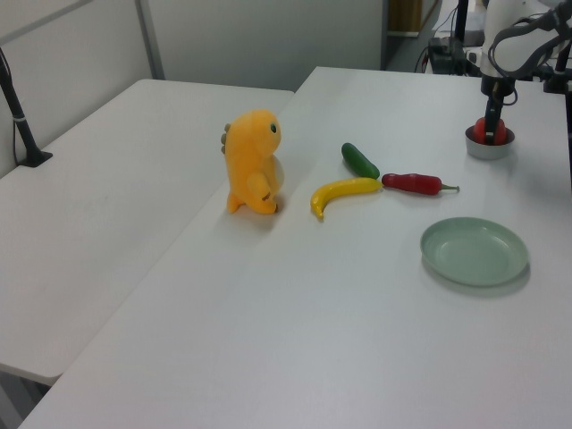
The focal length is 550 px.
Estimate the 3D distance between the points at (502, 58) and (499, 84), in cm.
16.8
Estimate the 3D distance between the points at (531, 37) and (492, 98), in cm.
24.4
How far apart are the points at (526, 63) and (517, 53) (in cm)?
2.7
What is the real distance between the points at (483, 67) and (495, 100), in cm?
8.5
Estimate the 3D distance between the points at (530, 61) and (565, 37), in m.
0.076
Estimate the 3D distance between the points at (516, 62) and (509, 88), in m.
0.192
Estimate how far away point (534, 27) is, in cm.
102.7
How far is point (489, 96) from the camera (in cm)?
127.3
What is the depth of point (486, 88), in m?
1.268
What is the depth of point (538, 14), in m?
1.108
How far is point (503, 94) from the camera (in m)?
1.258
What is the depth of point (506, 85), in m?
1.244
